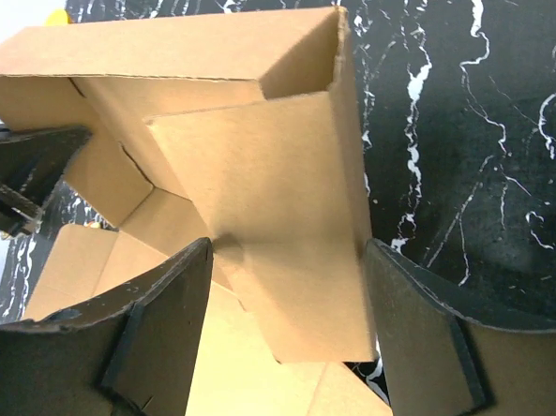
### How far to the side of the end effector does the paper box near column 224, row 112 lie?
Something like 1.8 centimeters to the left.

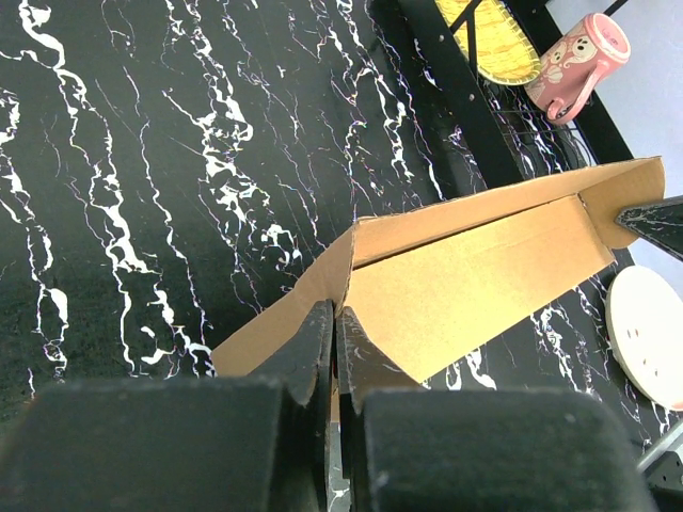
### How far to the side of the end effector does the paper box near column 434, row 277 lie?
Something like 5.0 centimeters to the right.

